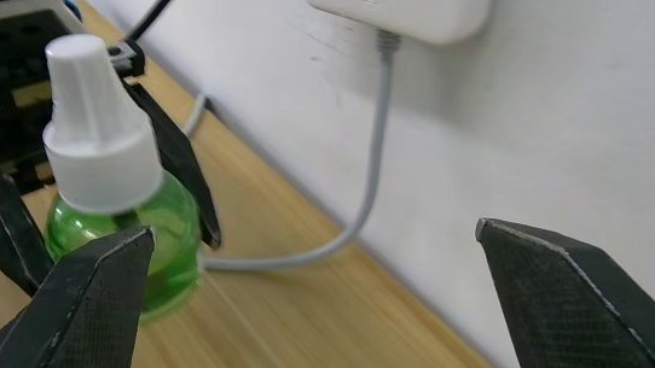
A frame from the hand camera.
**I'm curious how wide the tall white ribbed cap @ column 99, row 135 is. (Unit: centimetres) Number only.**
2.5

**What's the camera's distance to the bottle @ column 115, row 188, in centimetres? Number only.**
12.0

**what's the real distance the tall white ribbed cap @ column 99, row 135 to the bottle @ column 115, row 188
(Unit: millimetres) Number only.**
14

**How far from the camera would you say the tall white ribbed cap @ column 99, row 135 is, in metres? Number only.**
0.114

